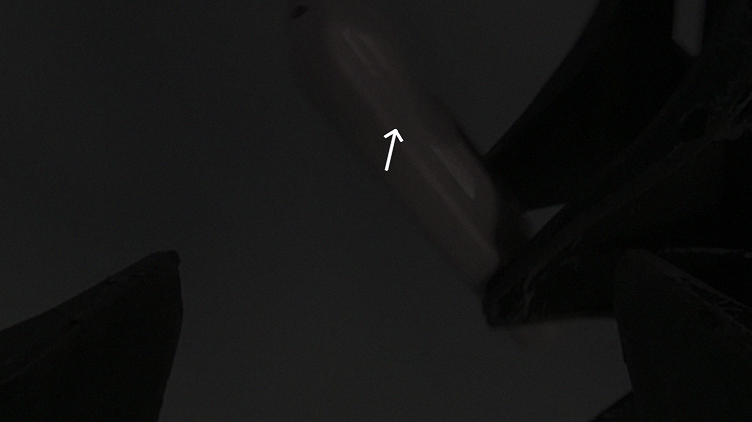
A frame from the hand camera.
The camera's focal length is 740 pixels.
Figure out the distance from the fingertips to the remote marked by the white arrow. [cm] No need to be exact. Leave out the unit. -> 4
